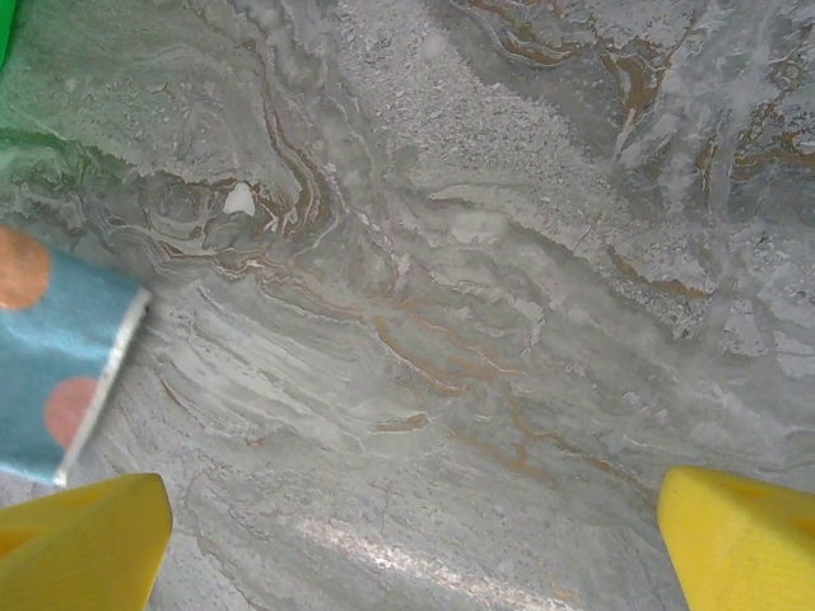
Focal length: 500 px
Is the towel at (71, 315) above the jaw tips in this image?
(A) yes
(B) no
A
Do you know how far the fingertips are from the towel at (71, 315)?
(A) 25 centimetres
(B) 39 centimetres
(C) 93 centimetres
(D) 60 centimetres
A
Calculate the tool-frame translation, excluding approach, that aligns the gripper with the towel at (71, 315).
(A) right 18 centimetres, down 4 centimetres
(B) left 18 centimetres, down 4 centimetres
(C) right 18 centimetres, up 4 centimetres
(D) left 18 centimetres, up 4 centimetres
B
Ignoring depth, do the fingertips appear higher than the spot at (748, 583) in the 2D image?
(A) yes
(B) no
A
